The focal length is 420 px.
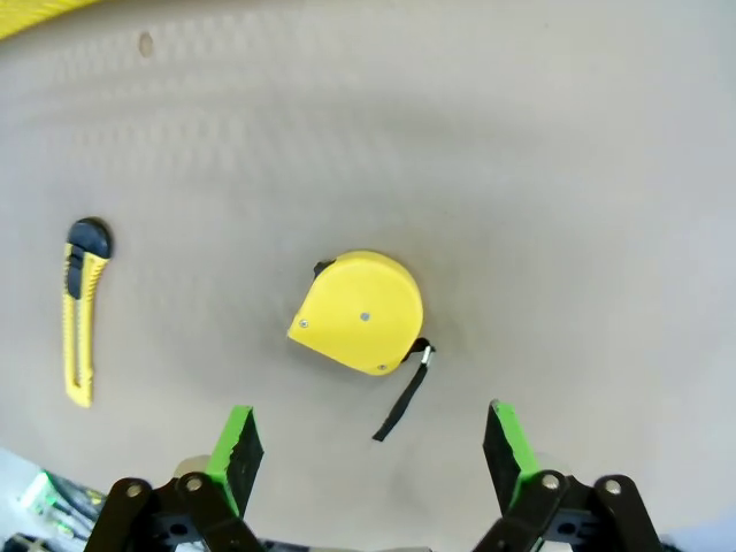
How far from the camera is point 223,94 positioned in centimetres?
19.2

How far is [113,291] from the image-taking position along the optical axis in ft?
0.755

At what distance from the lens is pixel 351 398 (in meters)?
0.240

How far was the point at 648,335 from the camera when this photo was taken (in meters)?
0.216

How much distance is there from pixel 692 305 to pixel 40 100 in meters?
0.447

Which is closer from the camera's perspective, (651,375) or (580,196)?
(580,196)

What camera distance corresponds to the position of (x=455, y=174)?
0.198 metres

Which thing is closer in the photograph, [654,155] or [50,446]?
[654,155]

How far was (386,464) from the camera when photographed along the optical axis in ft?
0.835

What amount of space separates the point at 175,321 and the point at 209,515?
17.6cm

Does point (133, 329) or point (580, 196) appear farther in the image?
point (133, 329)

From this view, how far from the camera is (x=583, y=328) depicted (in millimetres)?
218

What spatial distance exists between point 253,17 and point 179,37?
4.4 centimetres

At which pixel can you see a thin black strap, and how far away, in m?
[401, 405], 0.205 m

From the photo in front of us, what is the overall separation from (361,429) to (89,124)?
10.00 inches

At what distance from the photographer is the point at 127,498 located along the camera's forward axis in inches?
3.25

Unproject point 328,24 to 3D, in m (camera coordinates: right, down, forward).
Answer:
(-0.020, -0.131, 0.179)

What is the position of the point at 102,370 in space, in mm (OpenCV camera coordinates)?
(-189, 60, 250)
